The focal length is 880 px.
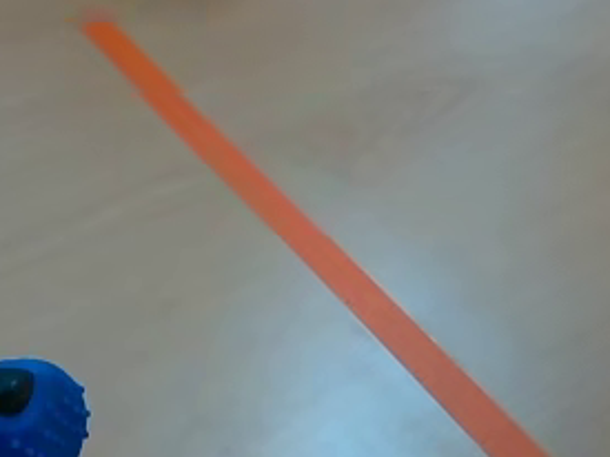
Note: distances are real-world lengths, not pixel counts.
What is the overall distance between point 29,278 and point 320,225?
0.461 ft

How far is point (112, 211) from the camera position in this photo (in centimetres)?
44.9

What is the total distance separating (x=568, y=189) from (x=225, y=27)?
0.796ft

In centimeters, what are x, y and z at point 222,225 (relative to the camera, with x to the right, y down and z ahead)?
(-4.0, 0.0, 44.1)

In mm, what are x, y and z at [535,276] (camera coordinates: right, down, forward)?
(110, 23, 413)

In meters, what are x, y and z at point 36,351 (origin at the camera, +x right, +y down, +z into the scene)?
(-0.117, 0.054, 0.384)

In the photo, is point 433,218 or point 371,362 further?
point 433,218

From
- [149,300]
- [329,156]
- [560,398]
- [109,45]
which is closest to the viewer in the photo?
[560,398]

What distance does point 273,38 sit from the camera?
565 millimetres

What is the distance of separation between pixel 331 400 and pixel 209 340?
0.207 feet

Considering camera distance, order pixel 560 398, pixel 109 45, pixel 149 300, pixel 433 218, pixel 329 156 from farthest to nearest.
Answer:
pixel 109 45 > pixel 329 156 > pixel 433 218 > pixel 149 300 > pixel 560 398

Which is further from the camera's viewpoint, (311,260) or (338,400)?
(311,260)

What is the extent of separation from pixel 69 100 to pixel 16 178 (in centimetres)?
6.9

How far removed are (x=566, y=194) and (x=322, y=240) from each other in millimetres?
133

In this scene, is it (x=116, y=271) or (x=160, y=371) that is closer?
(x=160, y=371)

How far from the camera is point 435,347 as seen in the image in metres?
0.380

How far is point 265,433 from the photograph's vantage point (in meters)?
0.349

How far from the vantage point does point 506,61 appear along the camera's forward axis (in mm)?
548

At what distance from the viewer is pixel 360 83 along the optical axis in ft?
1.741

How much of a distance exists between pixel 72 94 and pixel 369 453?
11.51 inches

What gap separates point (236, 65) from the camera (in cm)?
54.4

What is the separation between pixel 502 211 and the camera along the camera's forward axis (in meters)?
0.447

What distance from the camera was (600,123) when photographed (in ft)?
1.649
